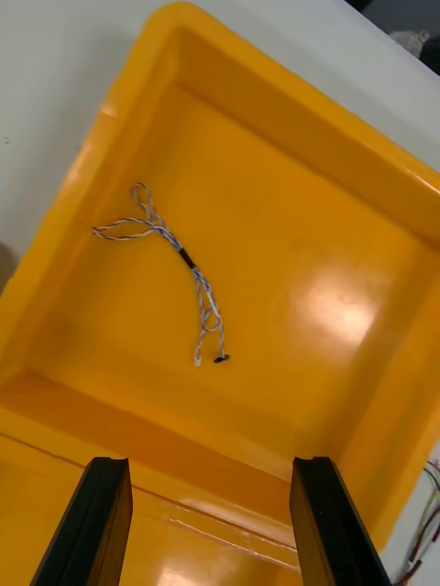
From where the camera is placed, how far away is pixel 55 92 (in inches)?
11.21

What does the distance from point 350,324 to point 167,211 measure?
0.650 ft

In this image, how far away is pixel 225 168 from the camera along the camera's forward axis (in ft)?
1.01

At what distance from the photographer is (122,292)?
0.991ft

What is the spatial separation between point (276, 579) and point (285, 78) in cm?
44.0

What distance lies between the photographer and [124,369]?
307mm

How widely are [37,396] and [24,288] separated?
87 mm

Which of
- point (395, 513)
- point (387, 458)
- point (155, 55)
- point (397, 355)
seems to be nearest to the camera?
point (155, 55)

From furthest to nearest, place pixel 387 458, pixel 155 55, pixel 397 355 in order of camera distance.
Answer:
pixel 397 355 → pixel 387 458 → pixel 155 55

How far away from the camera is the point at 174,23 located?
233 mm

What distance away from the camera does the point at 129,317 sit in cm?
30.5

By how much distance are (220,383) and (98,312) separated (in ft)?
0.40

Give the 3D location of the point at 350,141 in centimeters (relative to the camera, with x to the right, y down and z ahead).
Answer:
(10.5, -11.5, 27.3)

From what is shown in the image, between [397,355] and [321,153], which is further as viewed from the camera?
[397,355]

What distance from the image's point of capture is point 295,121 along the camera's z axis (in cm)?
27.9

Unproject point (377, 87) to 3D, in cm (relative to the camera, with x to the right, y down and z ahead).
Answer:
(15.2, -19.0, 33.1)

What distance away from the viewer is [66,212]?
0.23 meters

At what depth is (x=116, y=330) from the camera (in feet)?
1.00

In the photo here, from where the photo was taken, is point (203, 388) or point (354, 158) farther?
point (203, 388)

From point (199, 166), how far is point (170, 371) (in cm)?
17.7

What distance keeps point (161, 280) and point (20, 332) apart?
0.11 m

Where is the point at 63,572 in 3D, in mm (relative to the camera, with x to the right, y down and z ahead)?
(-28, 54, 69)
